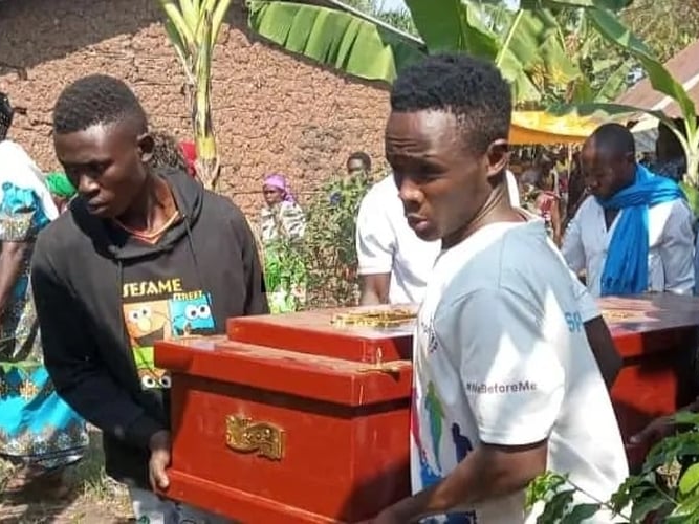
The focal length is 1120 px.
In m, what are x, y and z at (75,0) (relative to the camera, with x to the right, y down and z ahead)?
(-2.47, -2.36, 10.05)

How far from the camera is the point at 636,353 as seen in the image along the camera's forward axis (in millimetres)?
2291

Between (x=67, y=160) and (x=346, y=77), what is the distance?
9283 mm

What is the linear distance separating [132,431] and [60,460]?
2.99 m

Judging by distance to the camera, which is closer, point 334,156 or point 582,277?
point 582,277

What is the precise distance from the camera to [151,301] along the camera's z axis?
2.56m

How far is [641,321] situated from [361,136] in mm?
9374

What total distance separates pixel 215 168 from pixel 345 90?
4.47 m

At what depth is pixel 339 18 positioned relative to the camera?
8.50 m

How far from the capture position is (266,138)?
1120 cm

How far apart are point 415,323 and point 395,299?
1919 millimetres

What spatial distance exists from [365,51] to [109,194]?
619 centimetres

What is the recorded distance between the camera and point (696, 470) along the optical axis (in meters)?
1.49

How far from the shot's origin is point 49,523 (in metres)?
4.89

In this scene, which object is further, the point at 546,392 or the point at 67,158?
the point at 67,158

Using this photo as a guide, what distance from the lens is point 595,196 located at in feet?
16.1

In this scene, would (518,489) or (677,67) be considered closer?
(518,489)

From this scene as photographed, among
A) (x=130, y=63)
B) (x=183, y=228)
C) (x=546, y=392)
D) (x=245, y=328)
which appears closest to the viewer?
(x=546, y=392)

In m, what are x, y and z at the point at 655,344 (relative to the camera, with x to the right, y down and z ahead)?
(0.65, 0.17, 2.38)

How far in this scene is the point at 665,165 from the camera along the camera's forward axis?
30.1ft

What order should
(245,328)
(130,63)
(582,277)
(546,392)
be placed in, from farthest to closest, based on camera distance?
(130,63)
(582,277)
(245,328)
(546,392)

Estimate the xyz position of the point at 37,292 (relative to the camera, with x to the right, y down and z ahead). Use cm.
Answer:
(-73, 7, 261)

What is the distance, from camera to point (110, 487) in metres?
5.29
